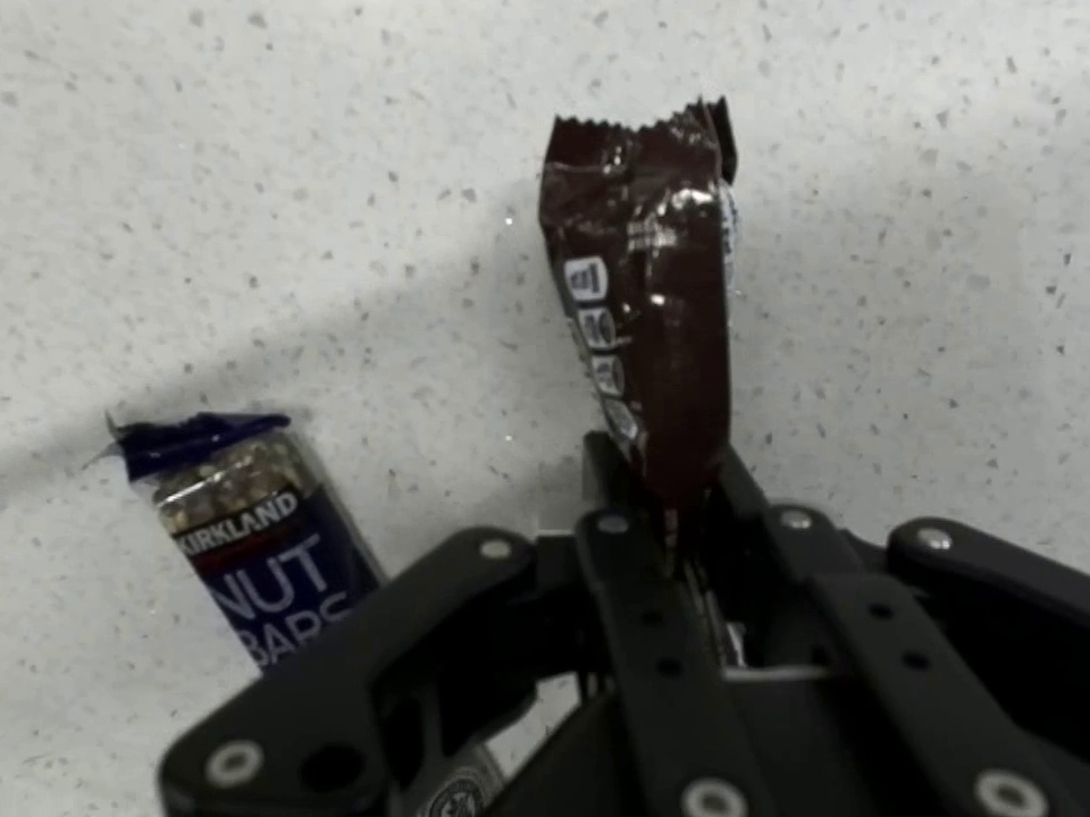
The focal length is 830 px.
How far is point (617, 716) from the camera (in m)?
0.09
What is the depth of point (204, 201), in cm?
17.4
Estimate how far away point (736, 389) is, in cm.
17.6
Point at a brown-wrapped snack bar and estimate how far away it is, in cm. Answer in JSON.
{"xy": [638, 213], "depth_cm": 12.2}
